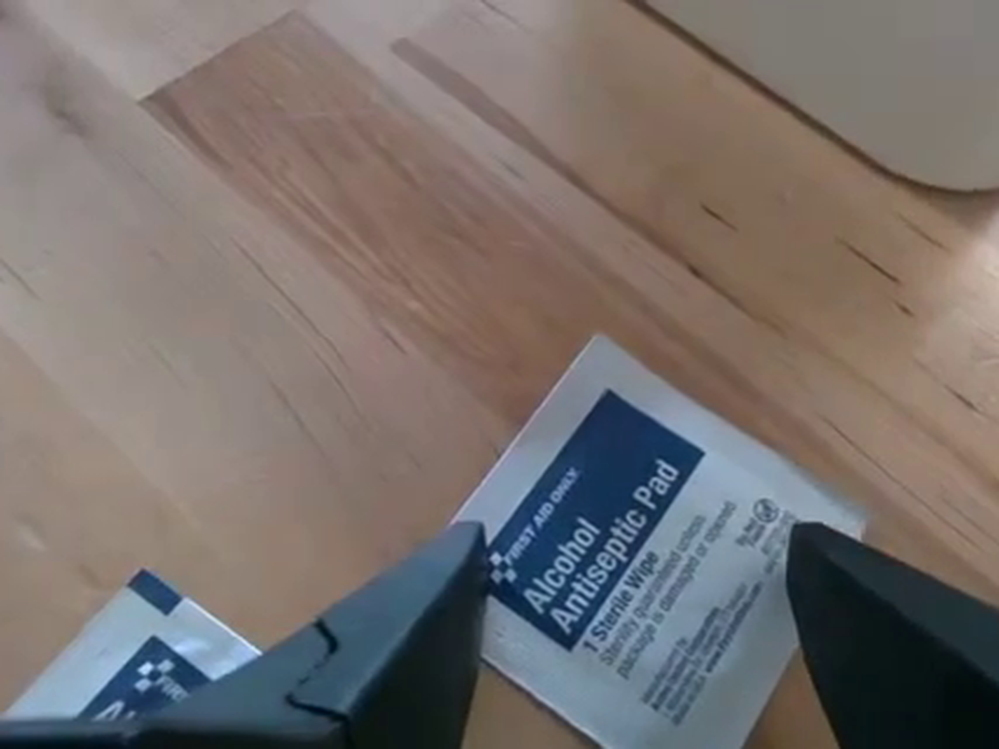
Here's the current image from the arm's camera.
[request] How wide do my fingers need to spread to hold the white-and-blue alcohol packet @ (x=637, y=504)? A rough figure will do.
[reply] I'd put it at 5 centimeters.
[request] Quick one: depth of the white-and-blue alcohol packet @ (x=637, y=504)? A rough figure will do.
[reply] 12 centimeters.
